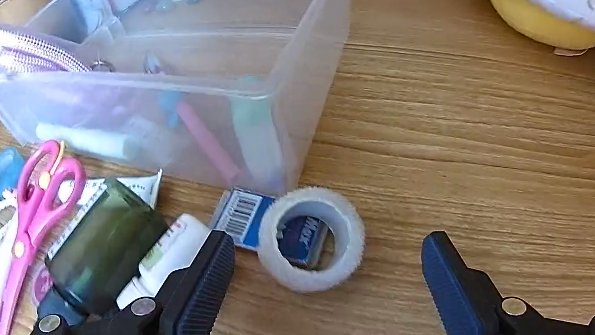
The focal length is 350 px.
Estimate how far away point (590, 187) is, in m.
0.15
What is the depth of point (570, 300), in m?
0.12
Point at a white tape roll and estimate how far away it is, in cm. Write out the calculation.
Position in the image: (321, 204)
Opposite edges: (259, 240), (364, 240)
Apparent size = 364 - 259 = 105 px
Real size ≈ 3.8 cm
Distance = focal length · real size / apparent size = 350 · 3.8 / 105 = 12.7 cm
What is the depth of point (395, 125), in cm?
18.9
